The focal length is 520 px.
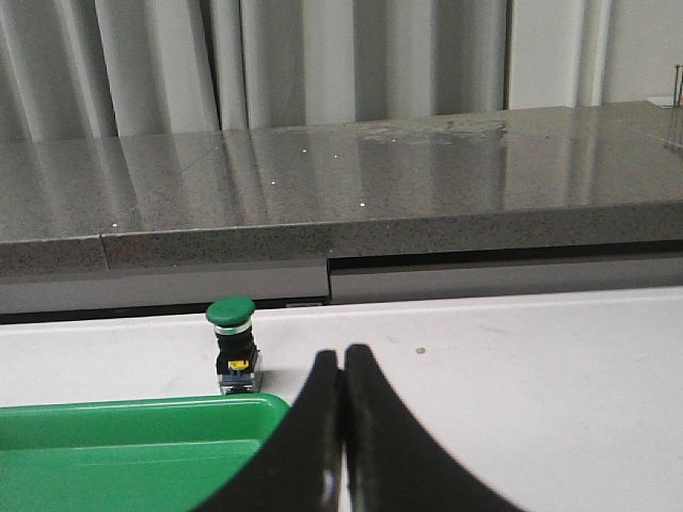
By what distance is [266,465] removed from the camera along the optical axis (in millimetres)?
71

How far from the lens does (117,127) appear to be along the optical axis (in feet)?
3.693

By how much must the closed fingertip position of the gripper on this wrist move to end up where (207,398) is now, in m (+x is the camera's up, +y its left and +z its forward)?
(-0.083, 0.100, 0.274)

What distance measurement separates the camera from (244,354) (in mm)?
418

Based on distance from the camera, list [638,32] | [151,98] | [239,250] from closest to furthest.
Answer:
1. [239,250]
2. [638,32]
3. [151,98]

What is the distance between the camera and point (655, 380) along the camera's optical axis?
1.364ft

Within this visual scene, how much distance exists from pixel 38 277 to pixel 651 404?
580 mm

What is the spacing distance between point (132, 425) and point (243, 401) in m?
0.083

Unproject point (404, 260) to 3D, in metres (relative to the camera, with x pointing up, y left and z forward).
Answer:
(-0.018, -0.071, 0.556)

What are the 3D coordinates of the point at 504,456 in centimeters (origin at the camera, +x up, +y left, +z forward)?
(-14.3, -11.2, 35.7)

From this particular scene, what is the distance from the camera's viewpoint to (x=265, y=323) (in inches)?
21.27

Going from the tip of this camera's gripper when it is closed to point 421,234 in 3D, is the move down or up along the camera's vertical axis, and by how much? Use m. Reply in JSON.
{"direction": "up", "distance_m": 0.041}

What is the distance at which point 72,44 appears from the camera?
1069mm

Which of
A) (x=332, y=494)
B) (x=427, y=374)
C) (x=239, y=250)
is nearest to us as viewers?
(x=332, y=494)

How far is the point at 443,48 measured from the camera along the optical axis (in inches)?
41.57

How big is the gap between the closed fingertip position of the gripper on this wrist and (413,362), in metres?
0.356

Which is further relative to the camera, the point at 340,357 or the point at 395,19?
the point at 395,19

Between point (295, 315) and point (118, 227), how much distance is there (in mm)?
206

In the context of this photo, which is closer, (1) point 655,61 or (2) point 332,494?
(2) point 332,494

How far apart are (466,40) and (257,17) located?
41.8 cm

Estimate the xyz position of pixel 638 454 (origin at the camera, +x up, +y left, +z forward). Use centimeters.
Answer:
(-13.9, -19.8, 34.9)

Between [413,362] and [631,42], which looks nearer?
[413,362]

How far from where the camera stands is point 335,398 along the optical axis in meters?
0.089

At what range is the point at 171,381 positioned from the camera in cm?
46.2

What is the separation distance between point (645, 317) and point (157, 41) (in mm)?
993

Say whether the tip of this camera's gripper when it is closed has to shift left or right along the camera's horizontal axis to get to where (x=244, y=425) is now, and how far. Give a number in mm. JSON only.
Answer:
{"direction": "left", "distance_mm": 71}
